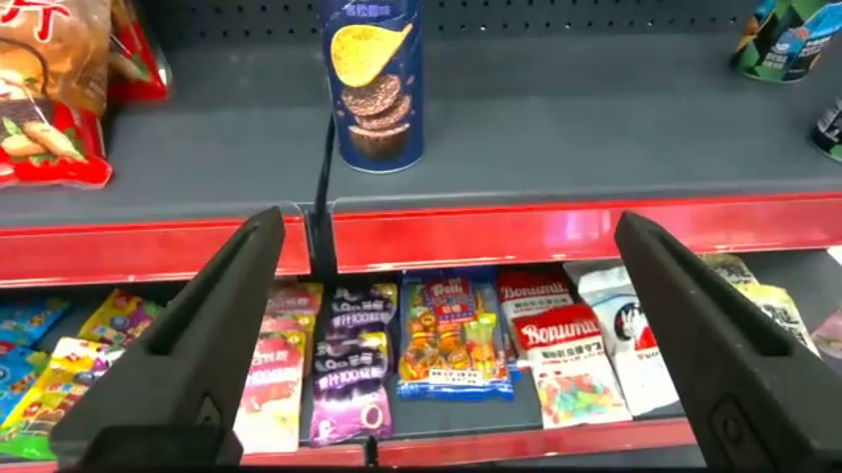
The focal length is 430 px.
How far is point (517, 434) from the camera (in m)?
0.584
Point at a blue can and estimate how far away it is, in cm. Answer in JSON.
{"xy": [375, 79], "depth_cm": 25.7}
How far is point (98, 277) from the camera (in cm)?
29.5
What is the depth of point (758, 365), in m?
0.076
